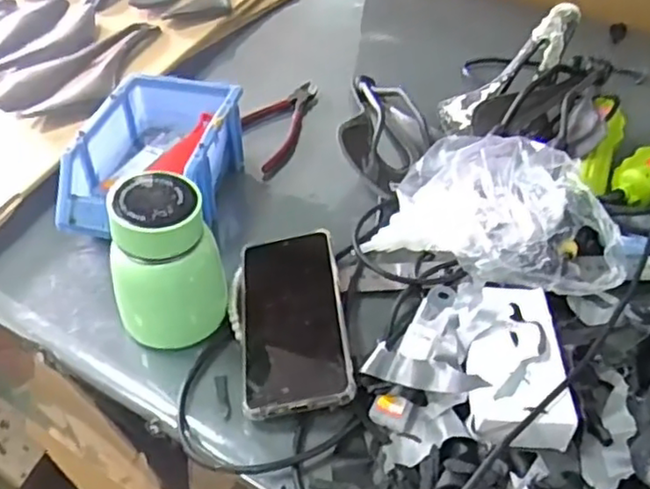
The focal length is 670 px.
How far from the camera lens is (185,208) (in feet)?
1.514

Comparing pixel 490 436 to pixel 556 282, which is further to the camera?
pixel 556 282

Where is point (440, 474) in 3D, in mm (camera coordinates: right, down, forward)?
(74, 147, 432)

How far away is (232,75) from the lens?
0.885 meters

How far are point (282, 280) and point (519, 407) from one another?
0.675 ft

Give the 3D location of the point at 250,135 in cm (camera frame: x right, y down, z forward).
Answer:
(-8.3, -12.1, 75.1)

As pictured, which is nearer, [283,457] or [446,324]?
[283,457]

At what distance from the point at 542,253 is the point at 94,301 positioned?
36.2 centimetres

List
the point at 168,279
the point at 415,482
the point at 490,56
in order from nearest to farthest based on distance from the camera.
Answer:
the point at 415,482
the point at 168,279
the point at 490,56

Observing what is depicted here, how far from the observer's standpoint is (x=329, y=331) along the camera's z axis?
49.3 centimetres

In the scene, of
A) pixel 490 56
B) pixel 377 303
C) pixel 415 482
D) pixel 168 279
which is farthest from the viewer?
pixel 490 56

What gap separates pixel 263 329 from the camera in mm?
506

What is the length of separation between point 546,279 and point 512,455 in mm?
146

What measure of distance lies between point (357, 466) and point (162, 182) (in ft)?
0.769

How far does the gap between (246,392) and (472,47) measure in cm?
54.2

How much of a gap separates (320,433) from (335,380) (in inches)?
1.47

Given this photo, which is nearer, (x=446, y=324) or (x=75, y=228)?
(x=446, y=324)

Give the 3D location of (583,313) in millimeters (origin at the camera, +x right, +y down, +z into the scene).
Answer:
(209, 56, 544)

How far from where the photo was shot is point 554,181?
1.779ft

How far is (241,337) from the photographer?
0.514 metres

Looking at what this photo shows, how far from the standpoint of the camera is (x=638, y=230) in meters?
0.583

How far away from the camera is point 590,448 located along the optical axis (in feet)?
1.496

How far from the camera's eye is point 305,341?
49.1 cm
